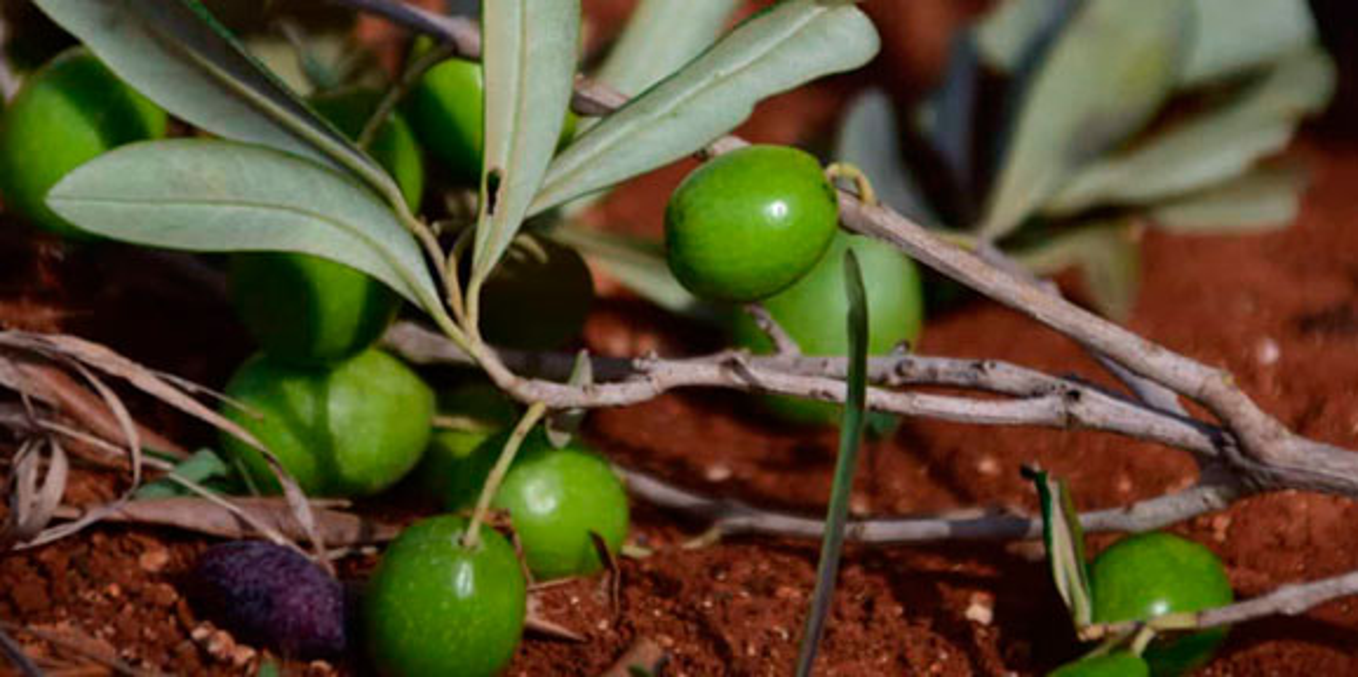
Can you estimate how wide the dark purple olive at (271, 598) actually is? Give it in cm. 1.1 cm
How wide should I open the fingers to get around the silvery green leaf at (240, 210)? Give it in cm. 1.1 cm
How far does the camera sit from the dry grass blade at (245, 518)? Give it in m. 0.290 m
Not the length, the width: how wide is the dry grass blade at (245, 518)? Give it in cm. 0.5 cm
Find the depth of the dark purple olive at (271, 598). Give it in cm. 27.5 cm
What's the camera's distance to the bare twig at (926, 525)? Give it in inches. 11.8 in
